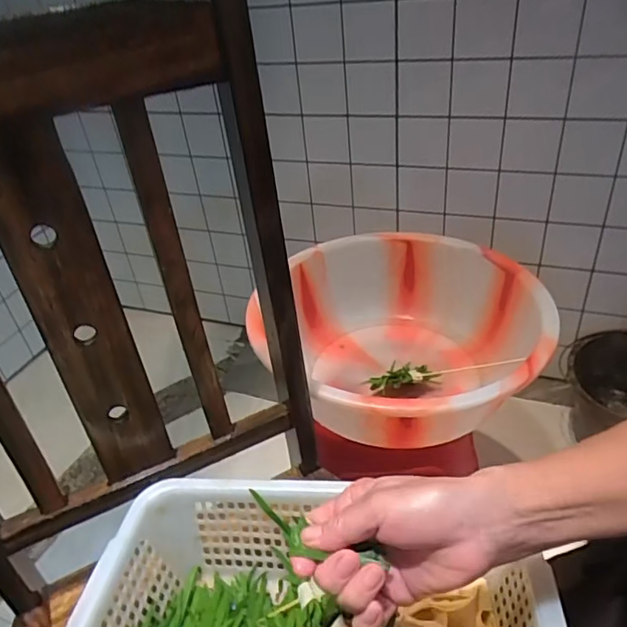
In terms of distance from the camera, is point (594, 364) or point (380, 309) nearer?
point (380, 309)

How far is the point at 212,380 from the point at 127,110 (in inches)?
10.25

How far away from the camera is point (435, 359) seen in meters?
0.866

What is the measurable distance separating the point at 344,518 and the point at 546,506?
12.5cm

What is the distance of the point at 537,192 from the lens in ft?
3.537

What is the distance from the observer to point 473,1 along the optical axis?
3.238 feet

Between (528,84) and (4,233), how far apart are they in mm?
897

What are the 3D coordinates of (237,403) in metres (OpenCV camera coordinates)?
(-0.183, 0.218, 1.312)

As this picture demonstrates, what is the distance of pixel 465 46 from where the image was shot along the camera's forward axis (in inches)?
39.31

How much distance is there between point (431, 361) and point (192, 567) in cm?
48.3

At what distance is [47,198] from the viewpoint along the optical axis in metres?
0.399

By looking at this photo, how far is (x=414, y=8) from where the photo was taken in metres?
1.067

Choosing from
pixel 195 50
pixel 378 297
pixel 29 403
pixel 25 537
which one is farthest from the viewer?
pixel 378 297

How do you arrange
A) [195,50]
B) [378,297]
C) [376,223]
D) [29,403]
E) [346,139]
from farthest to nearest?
1. [376,223]
2. [346,139]
3. [378,297]
4. [29,403]
5. [195,50]

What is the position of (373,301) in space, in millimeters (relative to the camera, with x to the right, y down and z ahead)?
(104, -21, 935)

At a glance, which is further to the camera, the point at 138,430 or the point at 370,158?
the point at 370,158

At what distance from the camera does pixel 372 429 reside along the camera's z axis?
2.151 feet

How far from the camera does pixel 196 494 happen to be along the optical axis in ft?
1.655

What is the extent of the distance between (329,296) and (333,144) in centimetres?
40.5

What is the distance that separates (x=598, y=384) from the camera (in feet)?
3.794

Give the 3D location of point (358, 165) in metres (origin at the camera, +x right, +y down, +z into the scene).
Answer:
(0.098, -0.319, 1.171)

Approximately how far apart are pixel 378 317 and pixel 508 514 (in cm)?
61.9

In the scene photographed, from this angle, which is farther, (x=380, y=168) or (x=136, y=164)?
(x=380, y=168)
